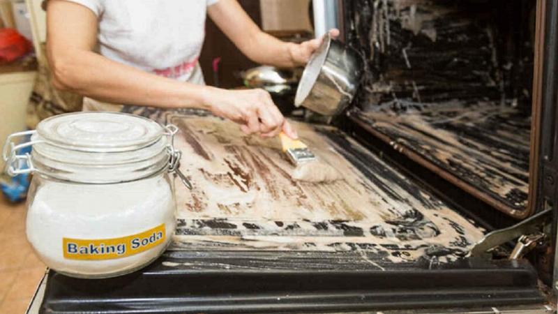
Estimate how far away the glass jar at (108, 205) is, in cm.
56.1
